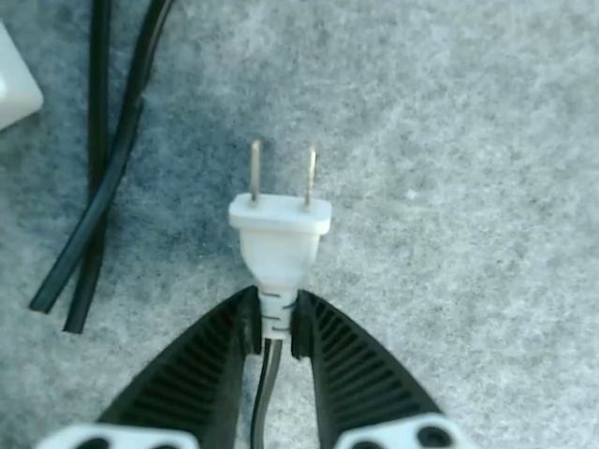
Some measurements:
Tell me how far it is between the white two-prong plug at 279,229 and the grey counter at 468,140. [cm] Round it.
Answer: 8 cm
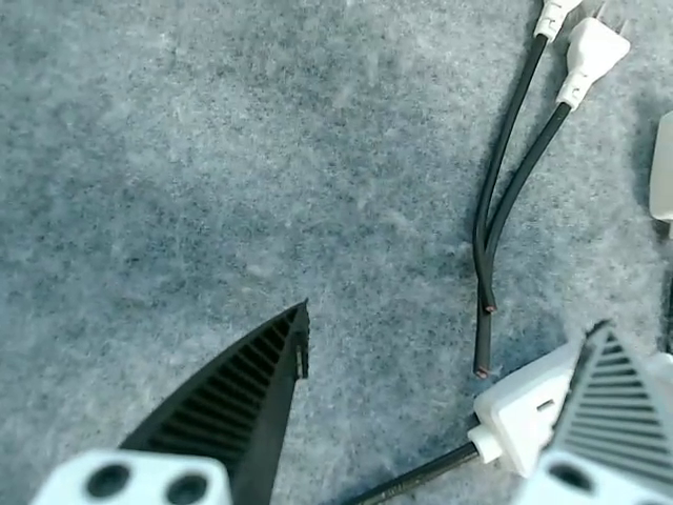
Tell me how far it is between the point at 359,290 and the point at 279,190. [cm] Round it.
Answer: 7 cm
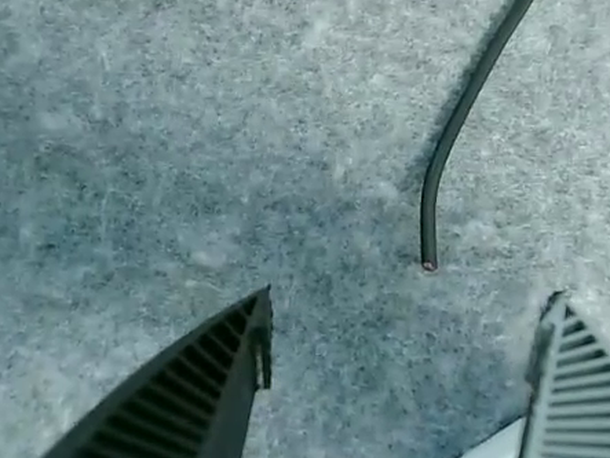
Tell me how far it is between the point at 551,345 and the point at 84,387. [cm] Round it.
Answer: 17 cm
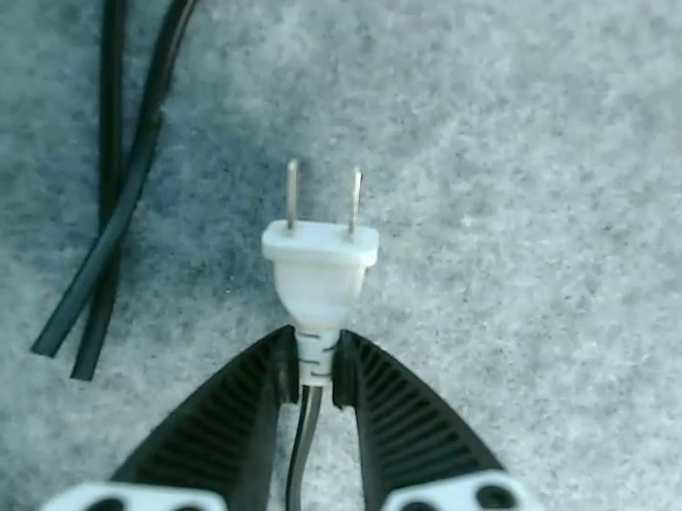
Tell me how far it is between the point at 149,77 and the plug at 318,267. [cm] Round it.
Answer: 7 cm
